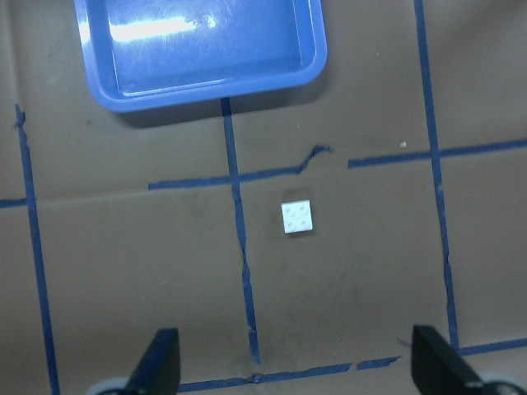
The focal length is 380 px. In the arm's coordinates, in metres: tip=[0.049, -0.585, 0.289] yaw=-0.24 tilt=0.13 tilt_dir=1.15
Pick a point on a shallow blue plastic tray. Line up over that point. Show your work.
Shallow blue plastic tray: at (154, 53)
Spot straight below the gripper: (271, 256)
Offset right in the picture ≈ -0.133 m
Offset up in the picture ≈ 0.240 m
Picture right, in the arm's axes = (cos(yaw), sin(yaw)) = (cos(-0.24), sin(-0.24)) = (0.971, -0.238)
Picture up, in the arm's axes = (-sin(yaw), cos(yaw)) = (0.238, 0.971)
Move = offset right × picture right + offset up × picture up = -0.133 × (0.971, -0.238) + 0.240 × (0.238, 0.971) = (-0.072, 0.265) m
Target = tip + move = (0.049, -0.585) + (-0.072, 0.265) = (-0.023, -0.320) m
Distance to move = √((-0.072)² + 0.265²) = 0.275 m
Lined up before moving (within 0.02 m)? 0.275 ≥ 0.02, so no
